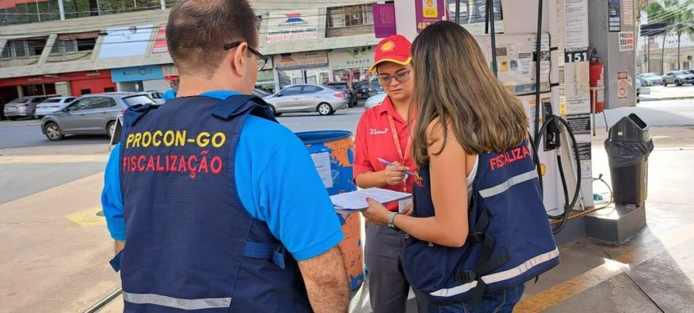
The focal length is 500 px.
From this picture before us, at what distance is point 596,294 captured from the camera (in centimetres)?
341

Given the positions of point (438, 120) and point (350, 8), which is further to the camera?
point (350, 8)

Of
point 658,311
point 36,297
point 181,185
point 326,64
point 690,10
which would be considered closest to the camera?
point 181,185

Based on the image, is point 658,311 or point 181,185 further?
point 658,311

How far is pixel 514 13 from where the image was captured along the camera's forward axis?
4105 millimetres

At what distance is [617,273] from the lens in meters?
3.71

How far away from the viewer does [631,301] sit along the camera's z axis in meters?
3.27

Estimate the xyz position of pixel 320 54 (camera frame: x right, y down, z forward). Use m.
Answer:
(-1.59, -6.22, 30.34)

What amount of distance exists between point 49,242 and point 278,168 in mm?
5394

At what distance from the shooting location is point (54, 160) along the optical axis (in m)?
11.6

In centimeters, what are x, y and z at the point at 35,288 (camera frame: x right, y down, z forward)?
(-270, 114, 432)

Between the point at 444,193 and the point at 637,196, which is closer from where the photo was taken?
the point at 444,193

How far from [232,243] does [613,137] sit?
4.30 meters

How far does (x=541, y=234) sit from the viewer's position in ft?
5.75

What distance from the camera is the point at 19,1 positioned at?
3725 centimetres

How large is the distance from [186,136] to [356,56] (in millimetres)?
29417

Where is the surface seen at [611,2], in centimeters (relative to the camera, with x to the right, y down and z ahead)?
(239, -139, 450)

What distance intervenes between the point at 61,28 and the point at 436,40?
4041 centimetres

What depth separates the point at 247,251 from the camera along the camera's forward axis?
1.29 meters

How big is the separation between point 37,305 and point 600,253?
4.60m

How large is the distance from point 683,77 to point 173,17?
43.0m

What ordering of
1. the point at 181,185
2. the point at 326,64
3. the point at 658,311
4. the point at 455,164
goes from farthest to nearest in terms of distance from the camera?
the point at 326,64
the point at 658,311
the point at 455,164
the point at 181,185

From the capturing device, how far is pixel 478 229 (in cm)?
170
